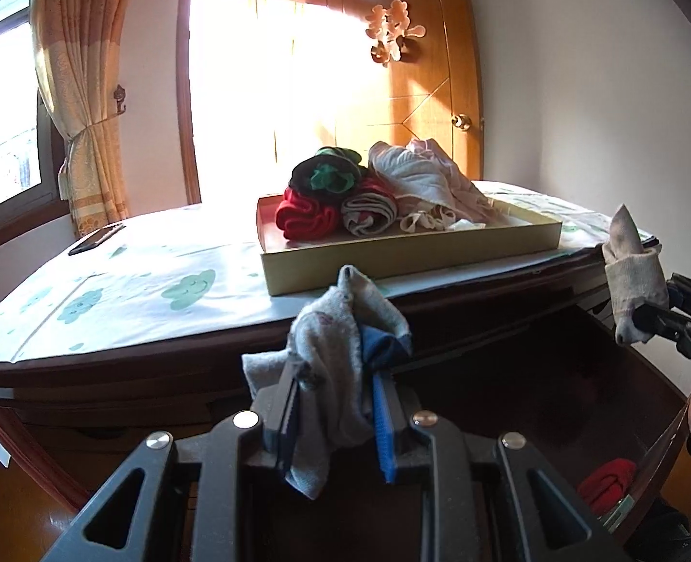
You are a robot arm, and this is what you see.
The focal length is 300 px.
Along the viewing direction, how far away is the surface at (567, 298)? Round it. Answer in a sentence.
It's about 10 in away.
Need depth of the surface at (260, 301) from the camera. Round it. Tell me briefly.
7 in, roughly.
Compute the depth of the surface at (257, 359) in camera coordinates. Round it. Answer in a sentence.
It's roughly 4 in from the lens.
What's the camera depth reading for the surface at (230, 43)? Round it. Tell me briefly.
About 64 in from the camera.
Tell me how far into the scene the surface at (232, 233) sits, measured from the camera. Round it. Tell me briefly.
14 in.
Does the surface at (353, 348) appear deeper in the image than the surface at (118, 161)? (yes/no)
No
